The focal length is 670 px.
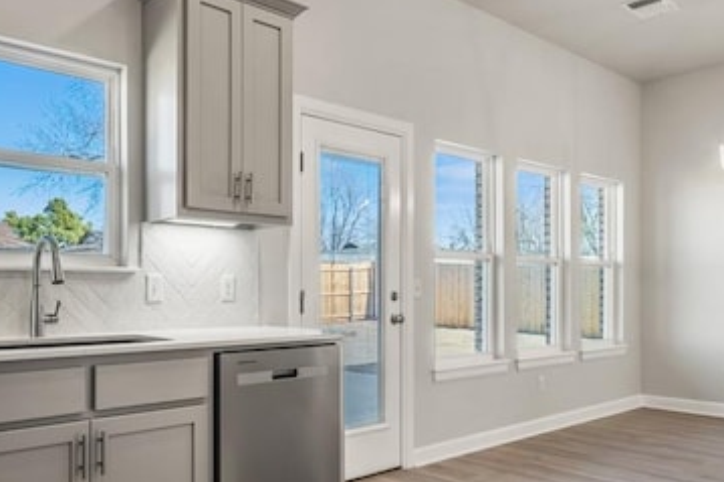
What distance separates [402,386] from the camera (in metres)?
4.25

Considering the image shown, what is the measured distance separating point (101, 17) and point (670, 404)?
6132mm

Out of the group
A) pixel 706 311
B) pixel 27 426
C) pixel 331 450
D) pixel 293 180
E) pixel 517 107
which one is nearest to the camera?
pixel 27 426

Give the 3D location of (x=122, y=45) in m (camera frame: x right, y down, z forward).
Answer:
(-1.08, -0.88, 2.96)

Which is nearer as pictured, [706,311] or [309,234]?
[309,234]

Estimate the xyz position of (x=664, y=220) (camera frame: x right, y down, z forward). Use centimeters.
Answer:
(287, -18, 690)

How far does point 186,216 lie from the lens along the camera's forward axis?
9.26 ft

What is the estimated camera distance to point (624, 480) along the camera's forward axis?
4201 millimetres

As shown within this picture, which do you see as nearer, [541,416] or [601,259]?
[541,416]

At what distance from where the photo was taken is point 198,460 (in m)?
2.43

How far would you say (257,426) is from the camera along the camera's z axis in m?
2.63

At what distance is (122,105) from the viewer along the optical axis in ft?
9.76

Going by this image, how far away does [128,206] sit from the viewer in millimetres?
2929

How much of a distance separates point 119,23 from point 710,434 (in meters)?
5.31

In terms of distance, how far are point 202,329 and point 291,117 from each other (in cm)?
109

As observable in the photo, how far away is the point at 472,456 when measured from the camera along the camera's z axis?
4.64 metres

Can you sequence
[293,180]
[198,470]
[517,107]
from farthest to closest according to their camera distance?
[517,107] → [293,180] → [198,470]

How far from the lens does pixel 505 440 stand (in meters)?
5.04

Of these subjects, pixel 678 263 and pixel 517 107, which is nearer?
pixel 517 107

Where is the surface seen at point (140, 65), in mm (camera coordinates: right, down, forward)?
(-1017, -799, 3011)

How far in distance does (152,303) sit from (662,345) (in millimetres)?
5472

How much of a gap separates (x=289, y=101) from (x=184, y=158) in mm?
647

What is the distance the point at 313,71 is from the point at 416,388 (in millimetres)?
2068
